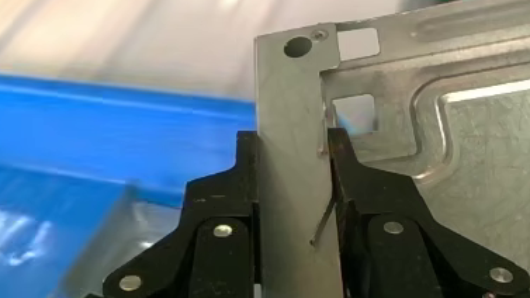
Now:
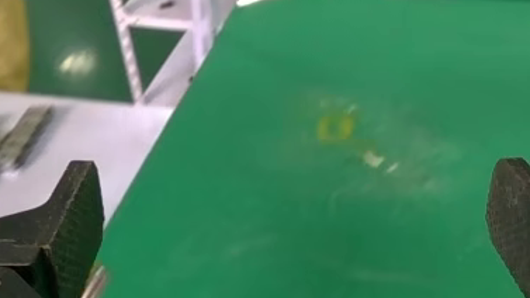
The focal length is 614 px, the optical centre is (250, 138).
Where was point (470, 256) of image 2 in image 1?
out of view
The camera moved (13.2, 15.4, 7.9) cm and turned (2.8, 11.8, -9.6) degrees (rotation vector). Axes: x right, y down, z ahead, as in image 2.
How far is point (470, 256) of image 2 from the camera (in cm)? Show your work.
Match in image 1: out of view, so can't triangulate
Estimated depth ≈ 46.4 cm
